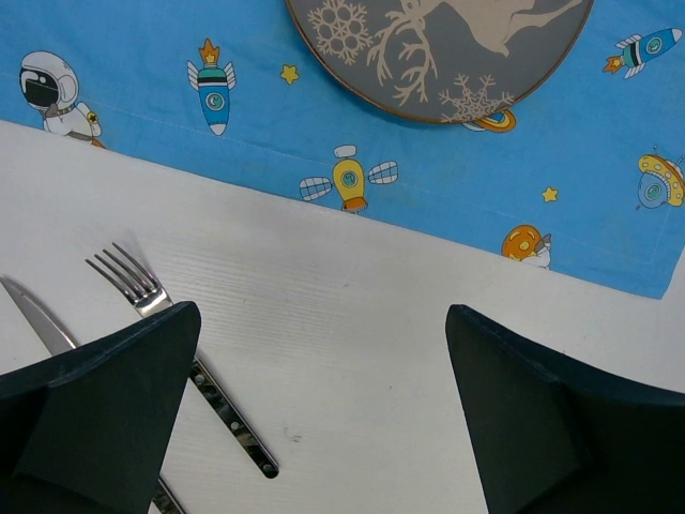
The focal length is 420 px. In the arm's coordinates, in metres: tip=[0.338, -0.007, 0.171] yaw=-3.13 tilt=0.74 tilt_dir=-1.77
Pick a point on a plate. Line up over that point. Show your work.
Plate: at (439, 54)
Where the gripper would land: (292, 252)
Offset right in the picture ≈ 0.099 m
Offset up in the picture ≈ 0.134 m
Picture right, in the arm's axes = (cos(yaw), sin(yaw)) = (cos(-3.13), sin(-3.13)) = (-1.000, -0.012)
Picture up, in the arm's axes = (-sin(yaw), cos(yaw)) = (0.012, -1.000)
Move = offset right × picture right + offset up × picture up = 0.099 × (-1.000, -0.012) + 0.134 × (0.012, -1.000) = (-0.097, -0.135) m
Goal = tip + move = (0.338, -0.007) + (-0.097, -0.135) = (0.241, -0.142) m
Distance to move = √((-0.097)² + (-0.135)²) = 0.166 m
Lined up before the move (within 0.02 m)? 0.166 ≥ 0.02, so no
